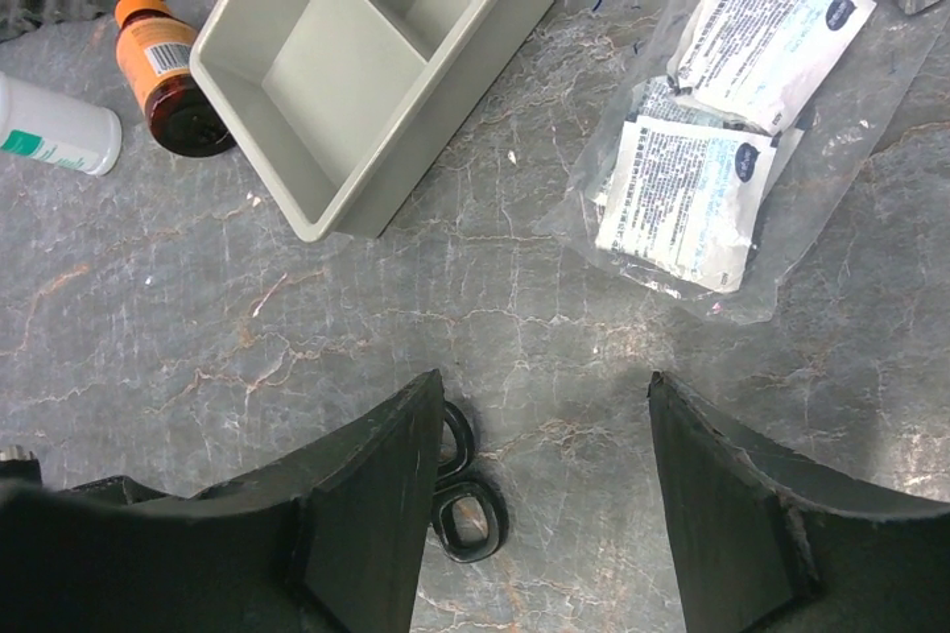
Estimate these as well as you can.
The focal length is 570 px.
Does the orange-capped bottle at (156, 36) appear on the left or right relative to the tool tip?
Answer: left
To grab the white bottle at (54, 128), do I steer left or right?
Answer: left
